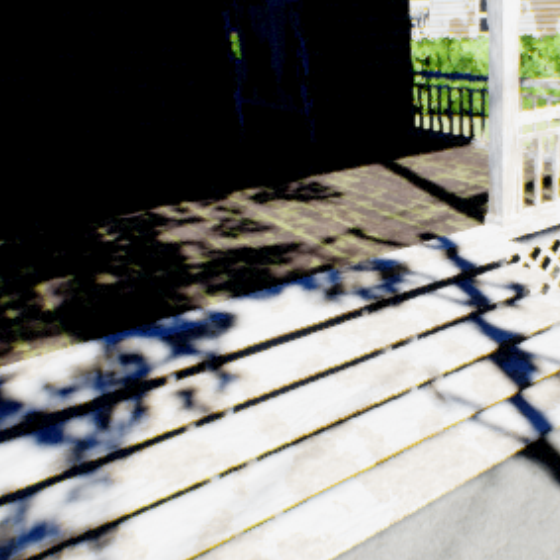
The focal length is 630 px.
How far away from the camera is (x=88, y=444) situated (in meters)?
3.94

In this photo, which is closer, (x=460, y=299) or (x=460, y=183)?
(x=460, y=299)

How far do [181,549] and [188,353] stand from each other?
121cm

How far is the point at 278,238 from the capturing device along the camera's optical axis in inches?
248

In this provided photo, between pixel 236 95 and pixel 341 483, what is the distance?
21.9 feet

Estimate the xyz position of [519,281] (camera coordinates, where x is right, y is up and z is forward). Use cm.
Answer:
(205, -2, 513)

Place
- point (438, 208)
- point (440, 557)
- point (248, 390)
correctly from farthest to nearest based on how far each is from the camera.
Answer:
point (438, 208), point (248, 390), point (440, 557)

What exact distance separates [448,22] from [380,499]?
24.8 metres

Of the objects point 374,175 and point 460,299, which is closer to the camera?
point 460,299

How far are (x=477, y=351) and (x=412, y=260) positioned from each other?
0.97 metres

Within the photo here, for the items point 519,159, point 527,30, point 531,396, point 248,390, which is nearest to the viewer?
point 248,390

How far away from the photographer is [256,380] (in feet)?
14.1

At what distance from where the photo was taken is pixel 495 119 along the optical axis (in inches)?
210

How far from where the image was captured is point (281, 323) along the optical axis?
4.57 metres

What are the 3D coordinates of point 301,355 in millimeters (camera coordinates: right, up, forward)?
(182, -520, 4519)

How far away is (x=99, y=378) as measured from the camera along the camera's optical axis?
421 centimetres

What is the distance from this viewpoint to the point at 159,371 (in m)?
4.20

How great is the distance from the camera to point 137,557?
362 centimetres

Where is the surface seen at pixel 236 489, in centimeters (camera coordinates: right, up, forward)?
(-22, -124, 396)

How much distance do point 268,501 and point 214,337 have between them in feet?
3.92

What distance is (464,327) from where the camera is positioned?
4948 mm

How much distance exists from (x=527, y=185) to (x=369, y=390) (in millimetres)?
4076

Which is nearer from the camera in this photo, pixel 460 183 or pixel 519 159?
pixel 519 159
